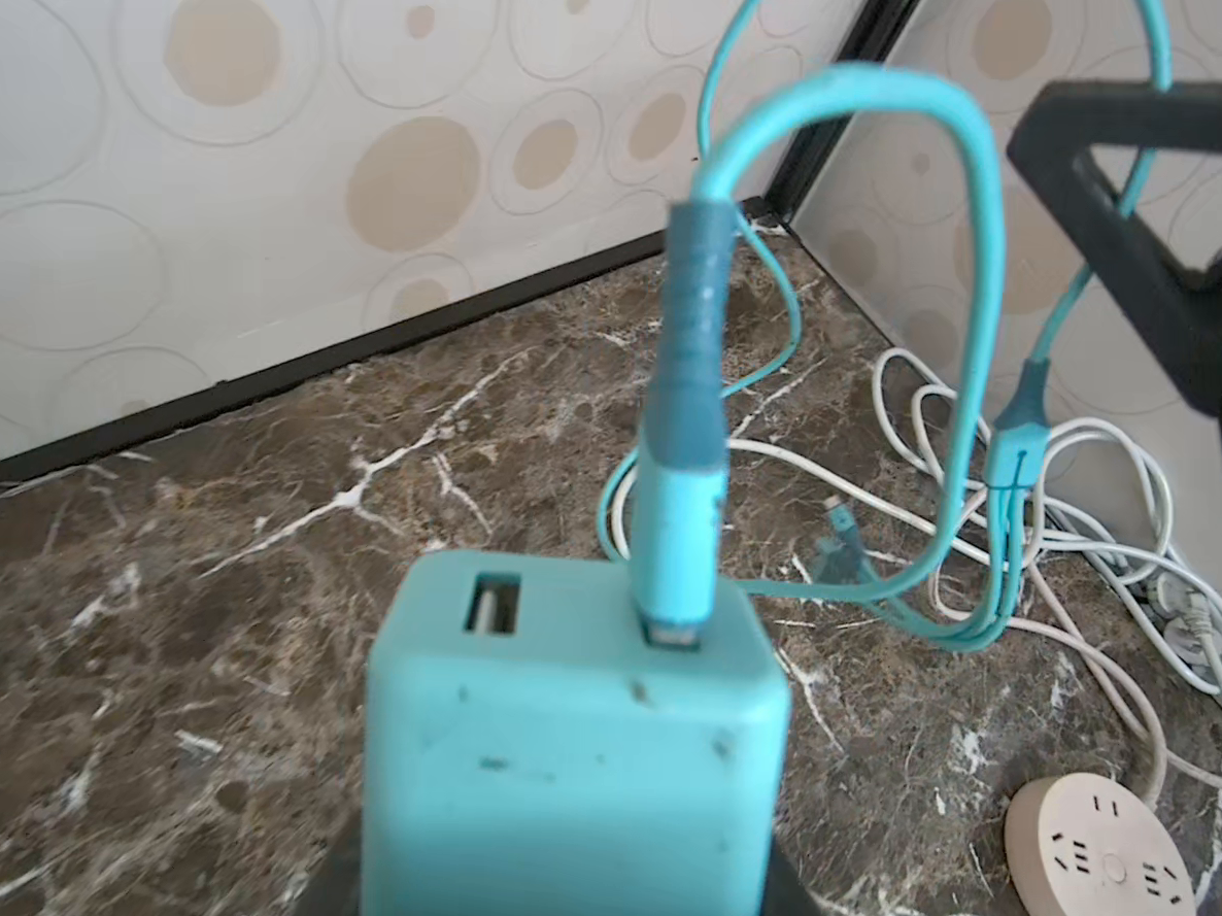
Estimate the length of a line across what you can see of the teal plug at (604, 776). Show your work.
True size ≈ 3.8 cm
Edges: (366, 757), (777, 790)
Size in the image = √((777 − 366)² + (790 − 757)²) = 412 px
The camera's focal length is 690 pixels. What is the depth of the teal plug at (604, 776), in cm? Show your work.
Distance from the camera = focal length × true size / size in the image = 690 × 3.8 / 412 = 6.4 cm
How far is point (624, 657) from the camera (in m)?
0.065
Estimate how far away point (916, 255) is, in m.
0.670
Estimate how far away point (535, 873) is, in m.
0.065
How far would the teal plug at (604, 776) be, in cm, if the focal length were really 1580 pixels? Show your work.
Distance from the camera = focal length × true size / size in the image = 1580 × 3.8 / 412 = 14.6 cm
